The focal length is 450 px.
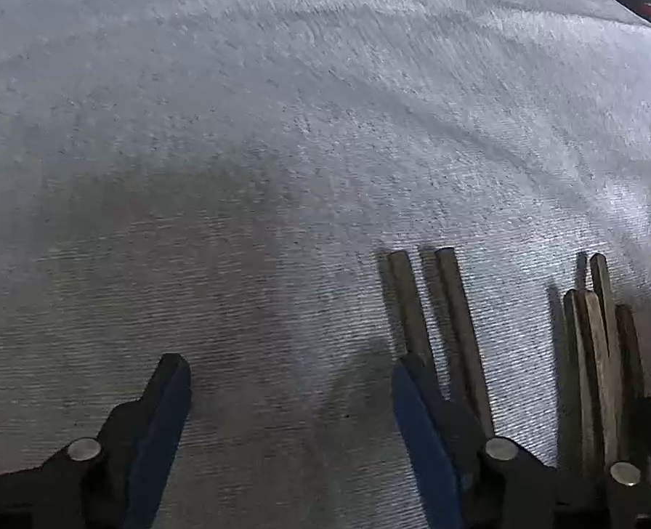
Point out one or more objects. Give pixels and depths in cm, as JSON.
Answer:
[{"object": "grey-clothed desk", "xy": [216, 100], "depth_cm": 16.2}]

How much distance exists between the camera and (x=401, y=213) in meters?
0.155

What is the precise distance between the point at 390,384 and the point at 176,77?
0.142 metres

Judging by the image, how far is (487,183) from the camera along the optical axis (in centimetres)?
16.7

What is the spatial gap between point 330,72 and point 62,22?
0.137 meters

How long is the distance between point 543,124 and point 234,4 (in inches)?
6.22

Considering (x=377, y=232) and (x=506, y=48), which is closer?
(x=377, y=232)

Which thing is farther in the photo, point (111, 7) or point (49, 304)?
point (111, 7)

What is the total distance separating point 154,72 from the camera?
6.42 inches

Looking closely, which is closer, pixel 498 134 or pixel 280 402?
pixel 280 402

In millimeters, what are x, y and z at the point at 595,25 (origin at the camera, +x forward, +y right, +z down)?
(239, 195, -163)

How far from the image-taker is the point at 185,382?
0.112m

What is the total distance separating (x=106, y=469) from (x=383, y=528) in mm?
86

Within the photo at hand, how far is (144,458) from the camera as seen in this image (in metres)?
0.077

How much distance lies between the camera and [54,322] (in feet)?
0.403

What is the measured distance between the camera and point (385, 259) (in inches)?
5.83

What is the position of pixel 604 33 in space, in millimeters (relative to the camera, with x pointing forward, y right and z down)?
(238, 201, -158)

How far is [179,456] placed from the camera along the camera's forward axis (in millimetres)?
116
